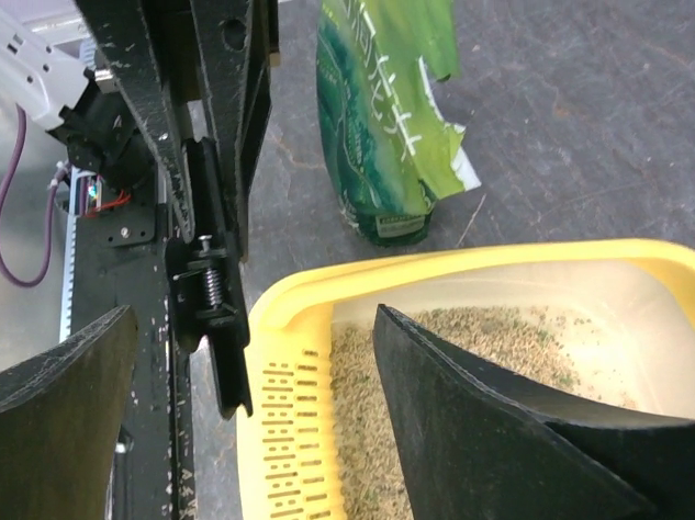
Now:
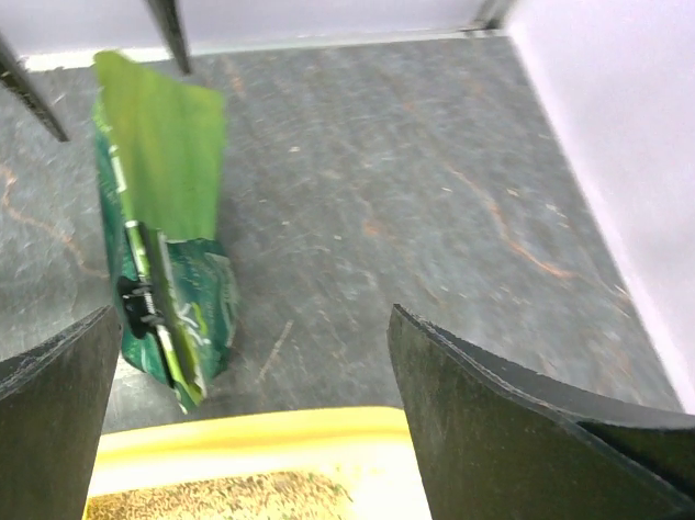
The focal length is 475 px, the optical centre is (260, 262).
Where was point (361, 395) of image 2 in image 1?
hidden
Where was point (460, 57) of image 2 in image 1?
out of view
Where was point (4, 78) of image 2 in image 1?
moved
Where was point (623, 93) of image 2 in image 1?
out of view
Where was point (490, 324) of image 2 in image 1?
out of view
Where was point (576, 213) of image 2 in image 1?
out of view
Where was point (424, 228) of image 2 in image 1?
[621, 105]
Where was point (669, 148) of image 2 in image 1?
out of view
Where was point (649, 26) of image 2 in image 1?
out of view
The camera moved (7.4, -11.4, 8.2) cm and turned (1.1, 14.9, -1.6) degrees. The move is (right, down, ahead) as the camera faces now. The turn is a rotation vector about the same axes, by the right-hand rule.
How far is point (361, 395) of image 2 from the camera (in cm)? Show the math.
In image 1: hidden, so can't triangulate
Depth ≈ 44.5 cm
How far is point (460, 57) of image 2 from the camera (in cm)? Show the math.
In image 1: out of view, so can't triangulate
Depth ≈ 61.7 cm
